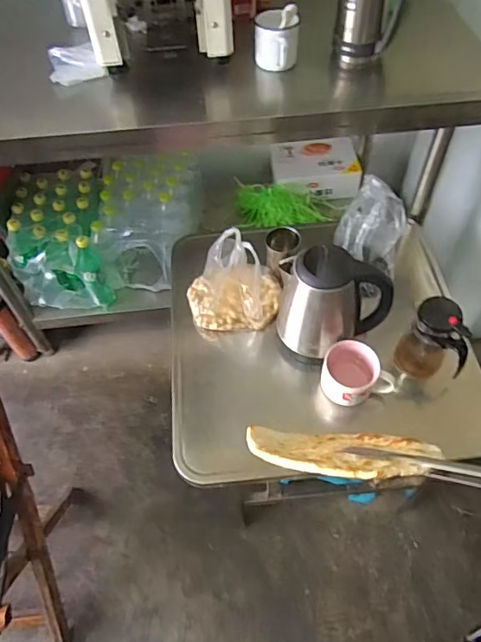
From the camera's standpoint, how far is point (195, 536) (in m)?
1.19

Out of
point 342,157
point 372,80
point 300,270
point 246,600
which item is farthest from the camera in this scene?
point 342,157

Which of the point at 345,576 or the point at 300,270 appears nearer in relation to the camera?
the point at 300,270

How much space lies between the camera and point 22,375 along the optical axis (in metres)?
1.51

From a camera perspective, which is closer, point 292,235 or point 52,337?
point 292,235

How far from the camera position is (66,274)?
4.557 ft

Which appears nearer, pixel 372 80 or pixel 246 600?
pixel 372 80

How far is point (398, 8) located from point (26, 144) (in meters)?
1.03

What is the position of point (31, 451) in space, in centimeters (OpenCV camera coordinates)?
(-59.9, 37.4, 140.0)

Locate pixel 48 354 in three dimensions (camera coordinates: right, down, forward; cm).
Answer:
(-60.6, 10.5, 153.6)

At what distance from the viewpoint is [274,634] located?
43.74 inches

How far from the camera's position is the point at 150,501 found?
1261 millimetres

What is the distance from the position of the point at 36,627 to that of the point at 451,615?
3.093ft

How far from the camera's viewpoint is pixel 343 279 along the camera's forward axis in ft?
2.64

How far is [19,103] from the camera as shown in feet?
4.38

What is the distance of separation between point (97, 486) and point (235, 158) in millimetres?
1093

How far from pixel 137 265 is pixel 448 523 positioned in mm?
1112

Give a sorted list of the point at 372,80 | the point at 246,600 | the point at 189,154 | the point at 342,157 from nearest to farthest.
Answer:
the point at 372,80
the point at 246,600
the point at 189,154
the point at 342,157

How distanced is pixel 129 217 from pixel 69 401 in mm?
579

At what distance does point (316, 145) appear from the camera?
1.58 metres

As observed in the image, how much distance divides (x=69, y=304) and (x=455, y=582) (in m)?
1.22

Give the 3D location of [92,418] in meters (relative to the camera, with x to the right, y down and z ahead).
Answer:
(-0.435, 0.286, 1.432)

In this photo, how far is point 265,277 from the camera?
1.04 meters
